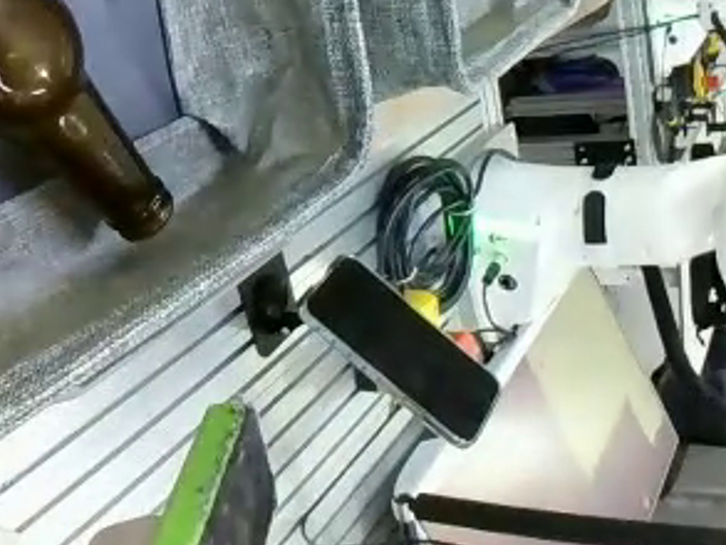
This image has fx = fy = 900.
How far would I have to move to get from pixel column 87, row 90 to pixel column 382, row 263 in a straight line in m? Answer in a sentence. It comes to 0.565 meters.
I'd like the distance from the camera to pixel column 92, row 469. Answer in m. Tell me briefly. 0.555 meters, roughly.
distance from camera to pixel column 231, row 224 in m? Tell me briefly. Estimated at 0.355 meters.
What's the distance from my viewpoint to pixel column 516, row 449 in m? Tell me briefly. Close to 0.987 meters.
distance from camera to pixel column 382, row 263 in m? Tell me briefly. 0.849 meters or so.
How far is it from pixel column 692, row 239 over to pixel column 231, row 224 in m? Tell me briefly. About 0.676 meters apart.
